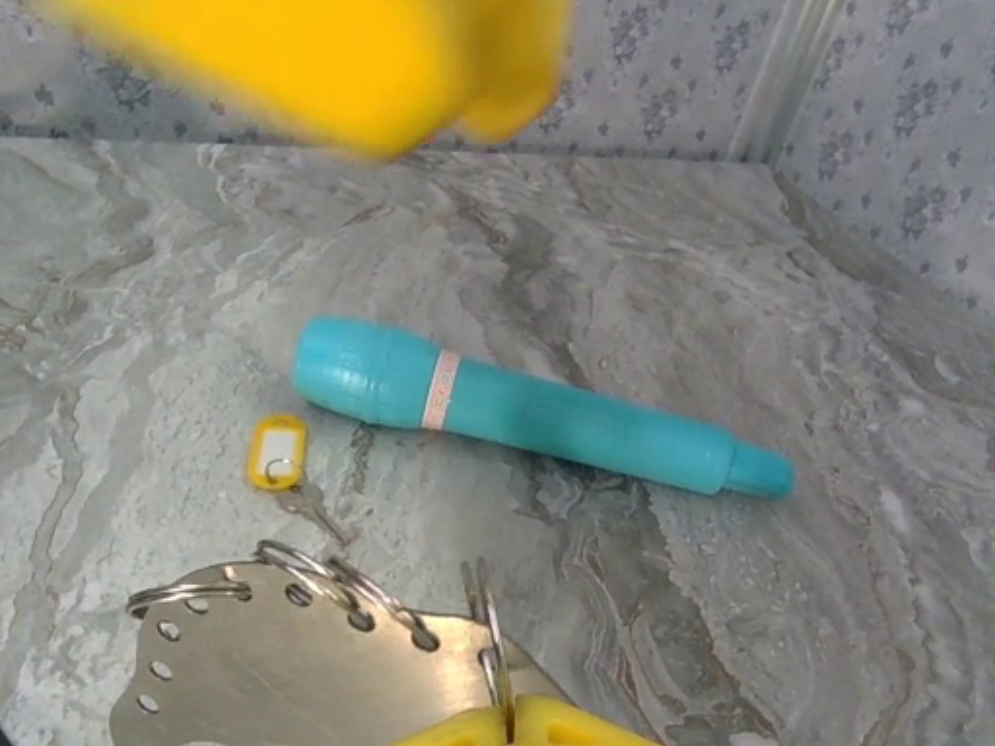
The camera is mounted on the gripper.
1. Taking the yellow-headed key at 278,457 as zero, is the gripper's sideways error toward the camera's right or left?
Right.
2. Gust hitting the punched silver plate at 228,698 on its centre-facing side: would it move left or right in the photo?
Left.
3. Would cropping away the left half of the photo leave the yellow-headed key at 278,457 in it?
No.
